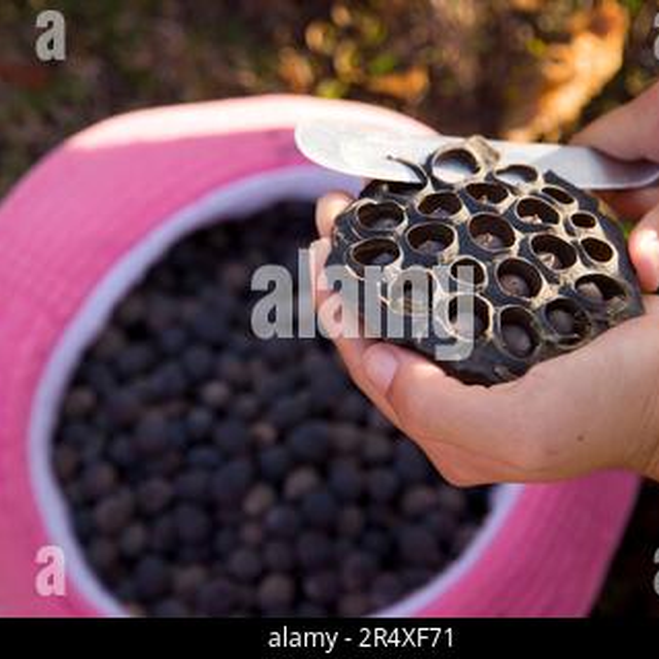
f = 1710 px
<question>Quick one: depth of the metal knife blade?
A: 275 mm
B: 576 mm
C: 131 mm</question>
<answer>B</answer>
<question>Looking at this photo, what's the depth of the lotus seed pod near (484, 262)?
A: 1063 mm
B: 542 mm</question>
<answer>B</answer>
<question>The lotus seed pod near (484, 262) from the metal knife blade near (414, 149), distance?
A: 14 mm
B: 56 mm
C: 28 mm
D: 7 mm</question>
<answer>B</answer>
